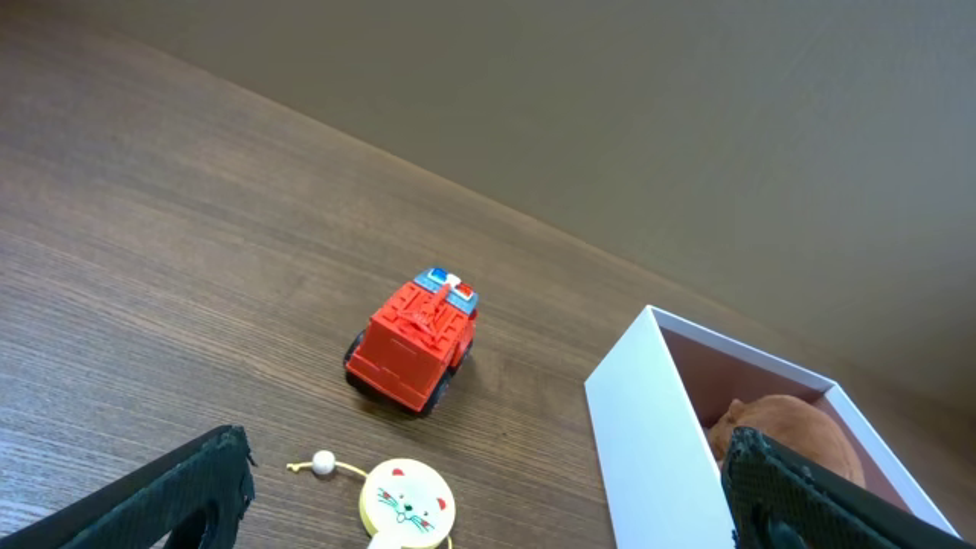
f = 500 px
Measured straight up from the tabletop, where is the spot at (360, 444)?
About 0 centimeters
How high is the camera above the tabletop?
About 24 centimeters
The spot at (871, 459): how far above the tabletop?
About 8 centimeters
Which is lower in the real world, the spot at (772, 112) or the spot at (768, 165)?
The spot at (768, 165)
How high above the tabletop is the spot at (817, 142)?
About 23 centimeters
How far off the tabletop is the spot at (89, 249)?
About 0 centimeters
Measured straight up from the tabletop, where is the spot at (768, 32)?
About 30 centimeters
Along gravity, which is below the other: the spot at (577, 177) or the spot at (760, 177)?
The spot at (577, 177)
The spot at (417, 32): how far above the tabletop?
About 14 centimeters
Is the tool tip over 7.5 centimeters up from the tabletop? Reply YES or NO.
YES
